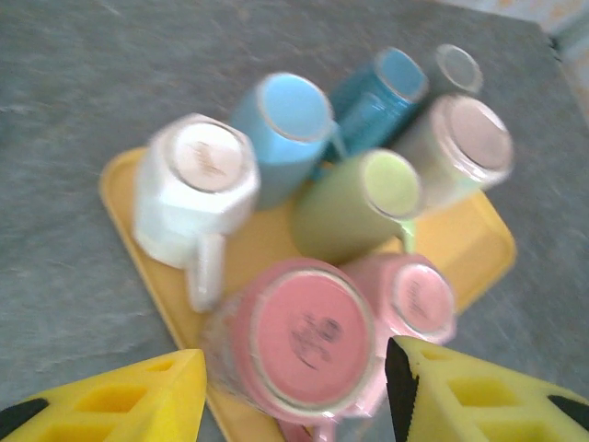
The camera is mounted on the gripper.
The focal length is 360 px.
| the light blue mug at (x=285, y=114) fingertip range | 0.190 meters |
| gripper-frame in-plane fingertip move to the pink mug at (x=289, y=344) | left 0.003 meters; down 0.066 meters |
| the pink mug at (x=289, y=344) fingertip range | 0.097 meters |
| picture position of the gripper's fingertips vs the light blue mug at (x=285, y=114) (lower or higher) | lower |
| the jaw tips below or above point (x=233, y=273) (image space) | below |
